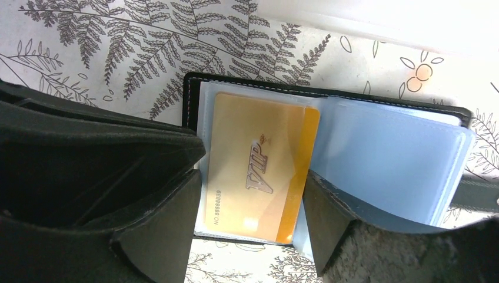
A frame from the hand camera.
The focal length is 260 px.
Looking down the gripper's axis, how far ahead of the tips is the orange-tan credit card at (x=264, y=131)? No need to be exact. 9mm
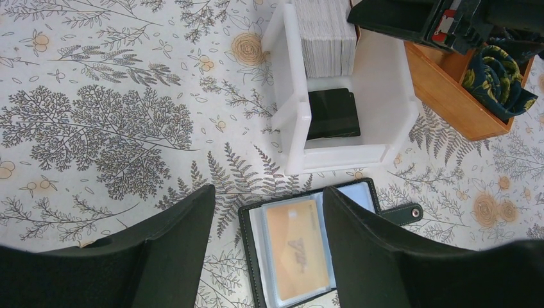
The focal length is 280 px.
Looking down the gripper's axis, how far ahead of the tips is the black card holder at (x=401, y=215)? No need to be exact. 71mm
